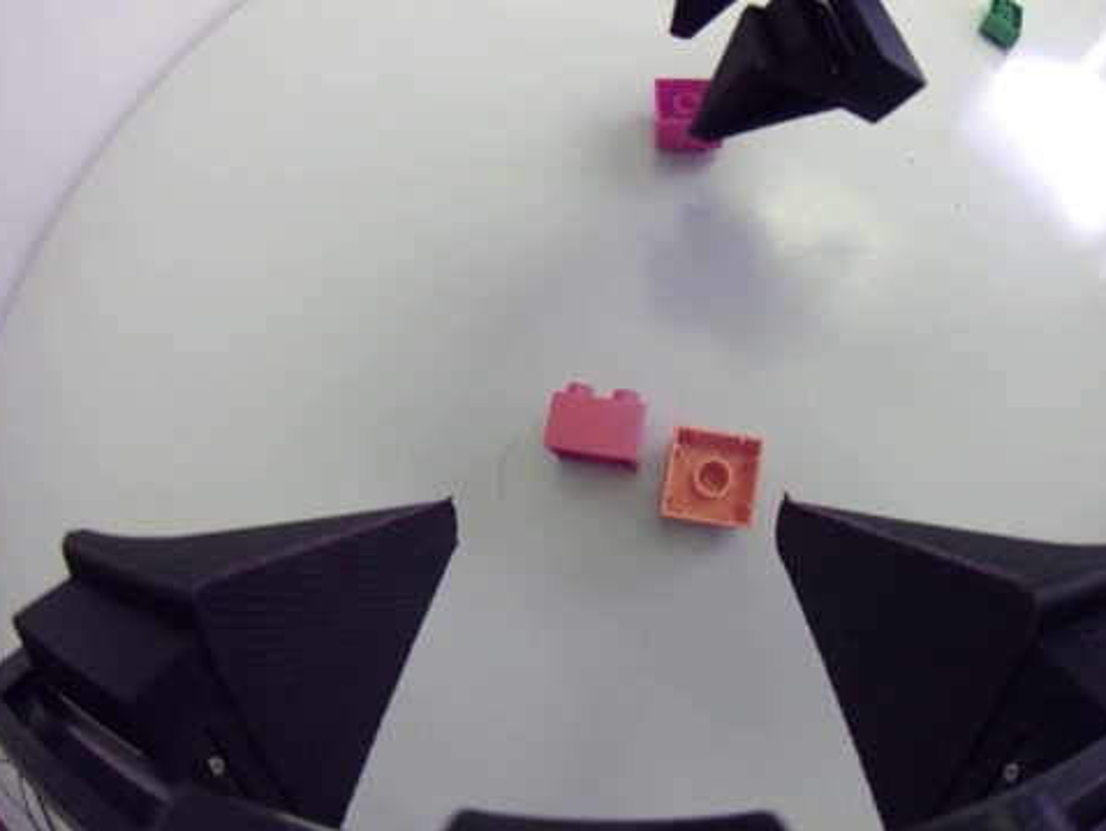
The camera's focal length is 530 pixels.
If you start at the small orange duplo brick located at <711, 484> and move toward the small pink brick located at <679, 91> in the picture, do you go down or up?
Up.
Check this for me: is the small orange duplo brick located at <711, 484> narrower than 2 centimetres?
No.
